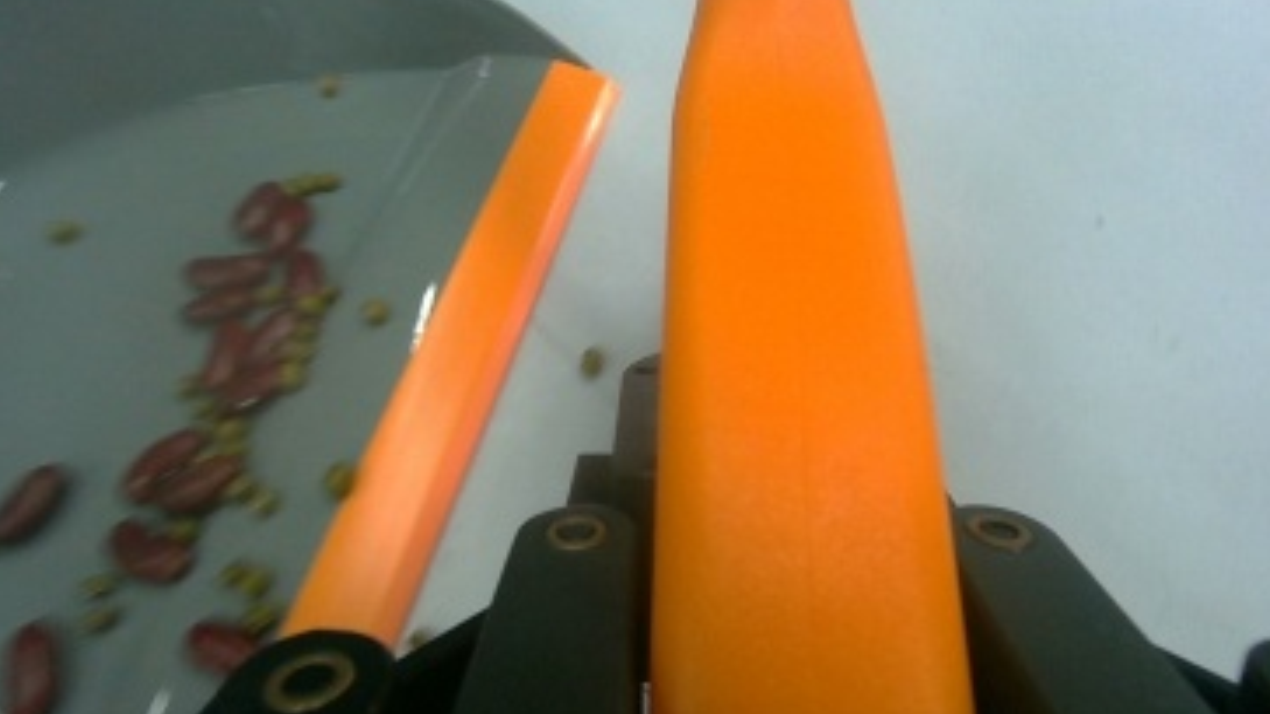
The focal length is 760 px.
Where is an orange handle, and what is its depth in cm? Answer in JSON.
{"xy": [806, 645], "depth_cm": 6.2}
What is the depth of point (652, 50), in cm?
19.2
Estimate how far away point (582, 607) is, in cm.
6.6
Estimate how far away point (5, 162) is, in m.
0.180
